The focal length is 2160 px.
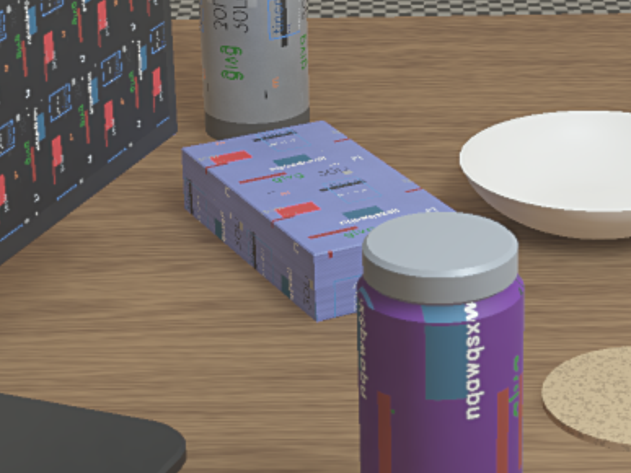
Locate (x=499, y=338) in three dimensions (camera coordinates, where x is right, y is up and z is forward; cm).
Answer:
(7.2, -4.0, 84.1)

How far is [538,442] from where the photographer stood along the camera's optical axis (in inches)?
39.22

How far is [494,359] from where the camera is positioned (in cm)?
84.3

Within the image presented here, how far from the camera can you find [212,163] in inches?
48.13

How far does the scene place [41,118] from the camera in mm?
983

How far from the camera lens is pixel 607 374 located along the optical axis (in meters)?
1.048

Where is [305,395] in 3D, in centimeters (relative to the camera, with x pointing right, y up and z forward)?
(-0.5, -7.7, 104.6)

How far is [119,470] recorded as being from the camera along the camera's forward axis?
96.5cm

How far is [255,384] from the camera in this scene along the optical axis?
105.9cm

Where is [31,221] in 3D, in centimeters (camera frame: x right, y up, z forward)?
(-12.9, 0.7, 98.9)

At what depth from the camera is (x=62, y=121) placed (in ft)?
3.287

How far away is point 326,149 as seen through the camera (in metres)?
1.239
